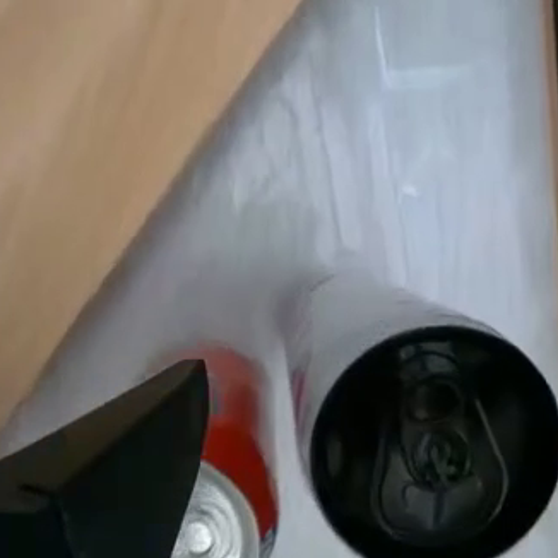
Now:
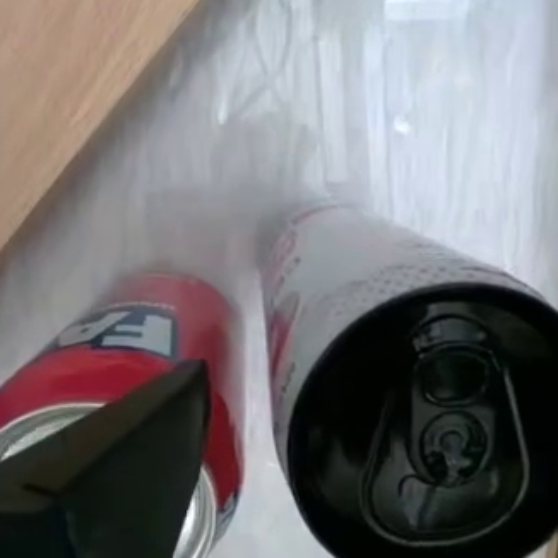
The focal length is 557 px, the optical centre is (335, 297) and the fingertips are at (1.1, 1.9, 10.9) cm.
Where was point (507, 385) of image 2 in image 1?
[478, 406]
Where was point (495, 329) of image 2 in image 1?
[463, 361]
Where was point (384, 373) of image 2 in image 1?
[380, 406]
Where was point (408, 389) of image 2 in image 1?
[398, 414]
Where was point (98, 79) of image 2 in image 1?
[137, 192]
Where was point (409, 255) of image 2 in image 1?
[394, 308]
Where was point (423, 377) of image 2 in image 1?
[408, 403]
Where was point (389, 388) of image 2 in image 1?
[384, 414]
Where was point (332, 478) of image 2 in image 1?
[353, 496]
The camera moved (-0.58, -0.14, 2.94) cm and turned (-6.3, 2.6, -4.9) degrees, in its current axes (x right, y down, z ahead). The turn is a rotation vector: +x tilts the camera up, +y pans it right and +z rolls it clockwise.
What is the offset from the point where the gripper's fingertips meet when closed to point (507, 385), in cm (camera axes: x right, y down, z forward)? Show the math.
Match in image 1: (478, 406)
Lens distortion: small
Without the rotation = (478, 406) rotated by (6.3, -2.6, 4.9) degrees = (442, 353)
Parallax in x = 442 - 507 = -65 px
Pixels from centre = 442 - 335 = 107 px
Depth = (focal length * move right - pixels from centre * move ahead) / parallax = (557 * (-0.58) - 107 * 2.94) / (-65) = (-323.06 - 314.58) / (-65) = -637.64 / (-65) = 9.8 cm
Right of the camera = (x - centre x) * depth / focal length = (507 - 335) * 9.8 / 557 = 3.0 cm
Down from the camera = (y - centre y) * depth / focal length = (385 - 297) * 9.8 / 557 = 1.5 cm
Offset = (right, down, depth) - fingertips = (3.0, 1.5, 9.8) - (1.1, 1.9, 10.9) = (1.9, -0.4, -1.1) cm
Between the fingers? yes
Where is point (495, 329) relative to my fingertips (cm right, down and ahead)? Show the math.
Match in image 1: (463, 361)
Lens distortion: small
Without the rotation = (463, 361) rotated by (6.3, -2.6, 4.9) degrees = (433, 309)
Parallax in x = 433 - 495 = -62 px
Pixels from centre = 433 - 335 = 98 px
Depth = (focal length * move right - pixels from centre * move ahead) / parallax = (557 * (-0.58) - 98 * 2.94) / (-62) = (-323.06 - 288.12) / (-62) = -611.18 / (-62) = 9.9 cm
Right of the camera = (x - centre x) * depth / focal length = (495 - 335) * 9.9 / 557 = 2.8 cm
Down from the camera = (y - centre y) * depth / focal length = (329 - 297) * 9.9 / 557 = 0.6 cm
Offset = (right, down, depth) - fingertips = (2.8, 0.6, 9.9) - (1.1, 1.9, 10.9) = (1.7, -1.3, -1.0) cm
Between the fingers? maybe
